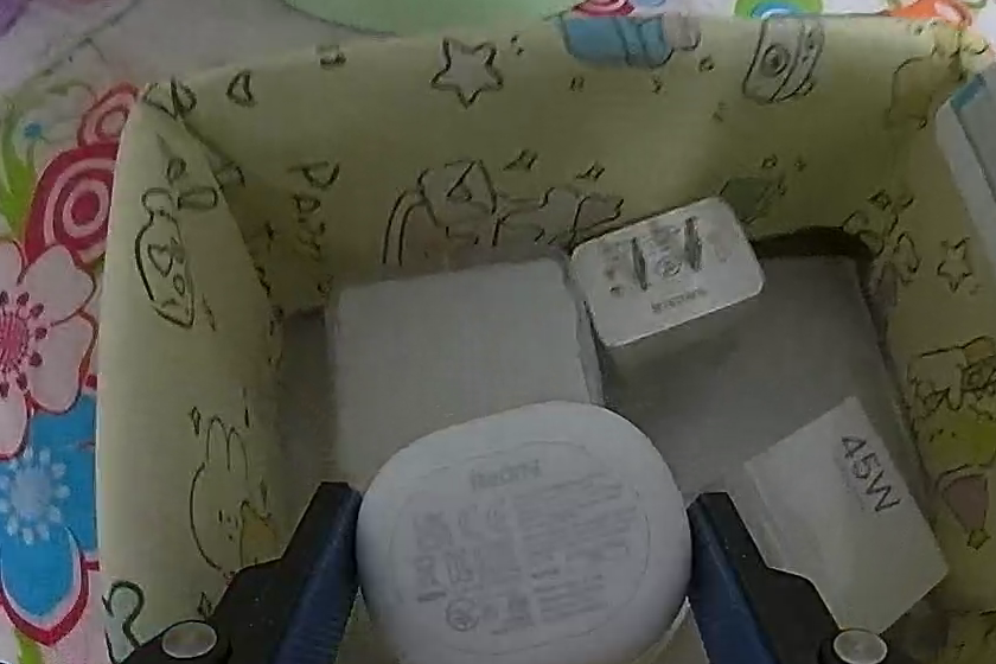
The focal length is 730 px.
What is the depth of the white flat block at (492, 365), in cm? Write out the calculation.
Actual span ~ 5.8 cm
Endpoints: (326, 391), (594, 350)
Apparent span = sqrt((594 - 326)**2 + (391 - 350)**2) = 271 px
Depth = focal length * actual span / apparent span = 730 * 5.8 / 271 = 15.6 cm
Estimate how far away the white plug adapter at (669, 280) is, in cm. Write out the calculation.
Actual span ~ 4.1 cm
Endpoints: (587, 313), (751, 248)
Apparent span = sqrt((751 - 587)**2 + (313 - 248)**2) = 176 px
Depth = focal length * actual span / apparent span = 730 * 4.1 / 176 = 17.0 cm
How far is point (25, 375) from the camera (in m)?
0.191
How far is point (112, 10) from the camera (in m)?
0.254
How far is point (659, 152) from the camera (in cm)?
15.7
